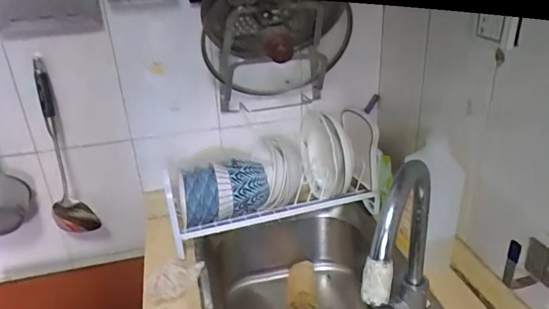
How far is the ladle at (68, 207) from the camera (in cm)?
91.2
